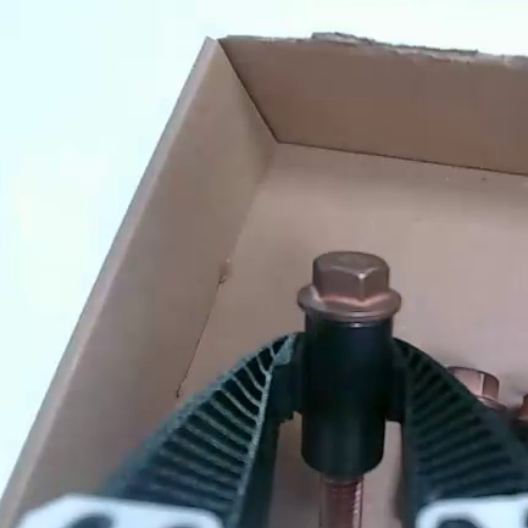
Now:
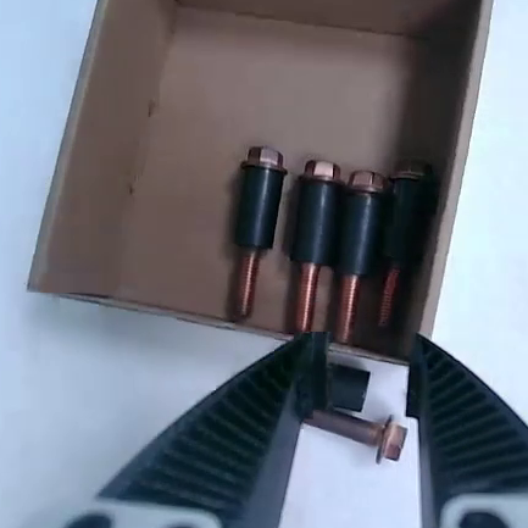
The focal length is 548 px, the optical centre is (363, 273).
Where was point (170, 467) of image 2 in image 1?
on the gripper
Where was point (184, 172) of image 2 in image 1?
hidden
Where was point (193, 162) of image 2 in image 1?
hidden
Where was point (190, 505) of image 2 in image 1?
on the gripper
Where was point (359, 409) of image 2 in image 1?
out of view
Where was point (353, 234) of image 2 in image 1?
out of view
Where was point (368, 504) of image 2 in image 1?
out of view
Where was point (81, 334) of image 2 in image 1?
out of view
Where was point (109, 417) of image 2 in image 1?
out of view
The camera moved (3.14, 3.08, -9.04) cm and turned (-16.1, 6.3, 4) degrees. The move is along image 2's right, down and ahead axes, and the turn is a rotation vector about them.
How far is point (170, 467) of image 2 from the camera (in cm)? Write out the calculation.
In image 1: it moves with the camera, so can't triangulate
Estimated depth ≈ 8.9 cm
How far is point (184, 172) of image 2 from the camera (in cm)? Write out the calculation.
In image 1: hidden, so can't triangulate
Estimated depth ≈ 25.5 cm
